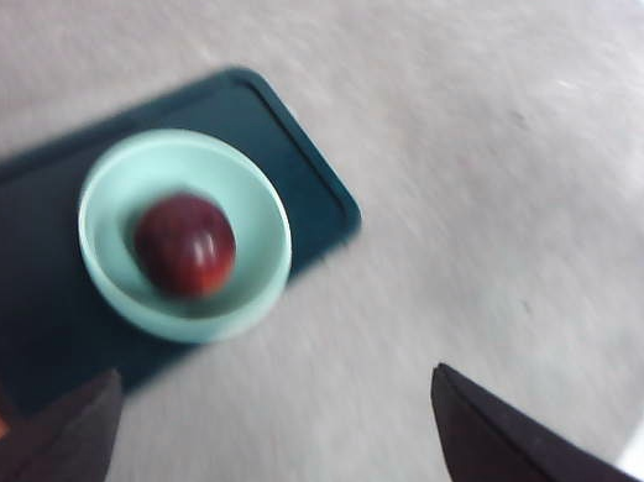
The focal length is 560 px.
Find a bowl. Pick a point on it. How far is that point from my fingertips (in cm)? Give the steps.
Where the fingertips would meet: pixel (283, 382), depth ≈ 12.3 cm
Bowl: pixel (251, 187), depth ≈ 35.9 cm
Forward = object depth - fingertip depth = 35.9 - 12.3 = 23.6 cm
Right of the fingertips ≈ -1.8 cm
Down from the fingertips ≈ -6.9 cm
Total distance = sqrt(forward^2 + right^2 + down^2) = sqrt(23.6^2 + (-1.8)^2 + (-6.9)^2) = 24.7 cm
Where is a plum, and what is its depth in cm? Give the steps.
Pixel: (184, 246)
Edges: (171, 196), (201, 297)
Apparent size = sqrt((201 - 171)^2 + (297 - 196)^2) = 105 px
Physical size ≈ 6.3 cm
Distance = focal length * physical size / apparent size = 560 * 6.3 / 105 = 33.6 cm
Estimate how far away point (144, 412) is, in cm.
33.2
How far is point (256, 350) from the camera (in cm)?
37.1
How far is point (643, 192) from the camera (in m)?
0.584
